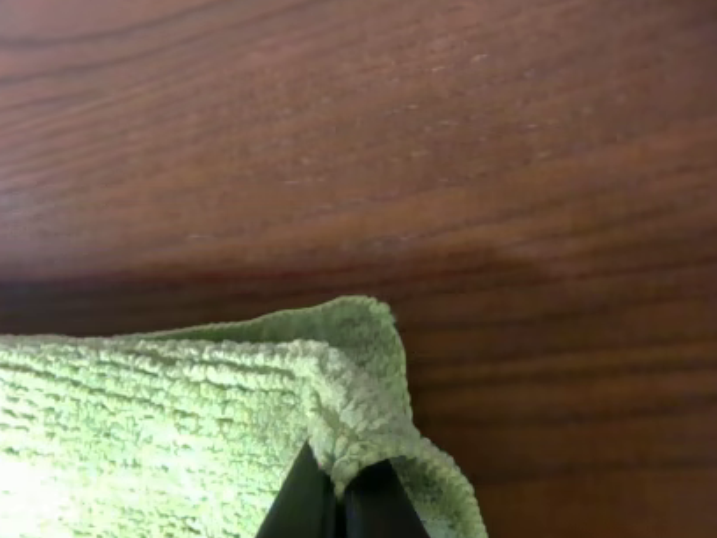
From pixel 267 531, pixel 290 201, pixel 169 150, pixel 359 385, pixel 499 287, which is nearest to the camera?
pixel 267 531

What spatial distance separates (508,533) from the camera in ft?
0.380

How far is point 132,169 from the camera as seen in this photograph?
7.03 inches

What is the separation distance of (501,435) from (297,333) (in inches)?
1.97

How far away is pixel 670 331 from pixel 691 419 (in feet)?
0.056

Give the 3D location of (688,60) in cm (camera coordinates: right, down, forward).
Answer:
(7.3, -4.6, 12.9)

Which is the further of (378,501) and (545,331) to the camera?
(545,331)

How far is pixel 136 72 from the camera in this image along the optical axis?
0.190 meters

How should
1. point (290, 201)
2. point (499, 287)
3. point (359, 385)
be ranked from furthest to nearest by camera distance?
point (290, 201) → point (499, 287) → point (359, 385)

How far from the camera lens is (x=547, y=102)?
13.8 cm

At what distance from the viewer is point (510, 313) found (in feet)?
0.418

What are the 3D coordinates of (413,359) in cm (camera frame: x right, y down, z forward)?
(1.3, 2.1, 13.2)

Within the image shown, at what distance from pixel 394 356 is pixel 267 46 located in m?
0.105

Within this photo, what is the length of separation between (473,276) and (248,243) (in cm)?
6.2

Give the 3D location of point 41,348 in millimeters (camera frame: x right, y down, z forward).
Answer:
(-79, 20, 137)

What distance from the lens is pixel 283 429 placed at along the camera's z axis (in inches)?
4.68

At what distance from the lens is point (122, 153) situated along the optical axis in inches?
7.17

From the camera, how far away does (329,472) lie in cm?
7.9

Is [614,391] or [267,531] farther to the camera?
[614,391]

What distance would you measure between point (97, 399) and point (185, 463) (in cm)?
2.7

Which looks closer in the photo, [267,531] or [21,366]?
[267,531]

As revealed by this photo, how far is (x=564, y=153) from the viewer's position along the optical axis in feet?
0.437
